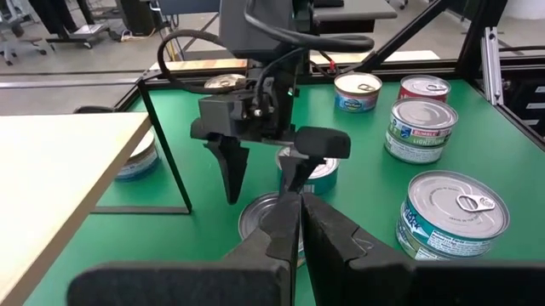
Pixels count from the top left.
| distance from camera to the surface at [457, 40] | 3.01 m |
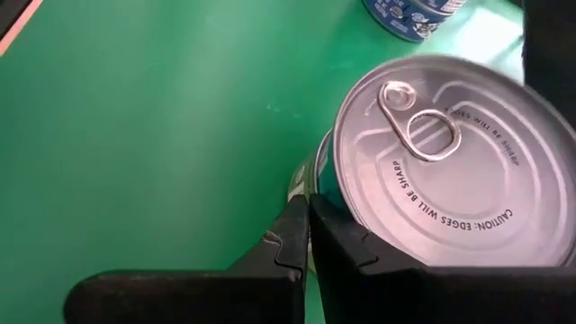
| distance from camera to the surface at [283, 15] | 0.22 m |
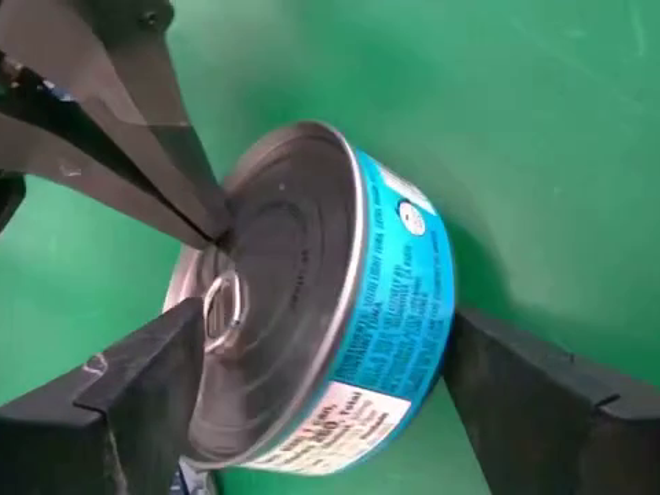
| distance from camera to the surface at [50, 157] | 0.12 m |
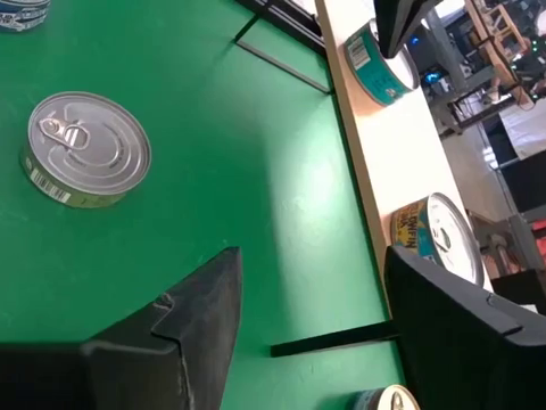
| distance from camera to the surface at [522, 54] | 3.20 m |
